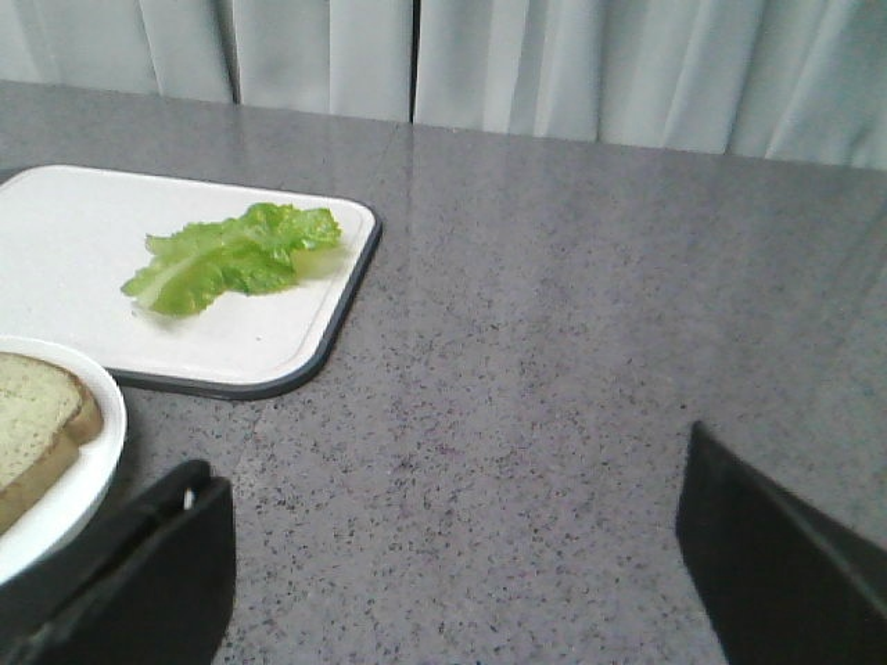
Seen from the wrist camera, if a straight sideways move brings the gripper against the lettuce, which side of the lettuce, left or right, gets touched?
Answer: right
Suppose the image is mirrored so that its top and bottom trade places. Is the lettuce then on the left or right side?
Answer: left
Which side edge of the image is the plate at (60, 516) not close to, right or left?
Answer: right
With 12 o'clock as straight ahead, which is closer to the direction of the plate at (60, 516) for a viewer at the camera looking where it looks: 3 o'clock or 9 o'clock?
Answer: 9 o'clock
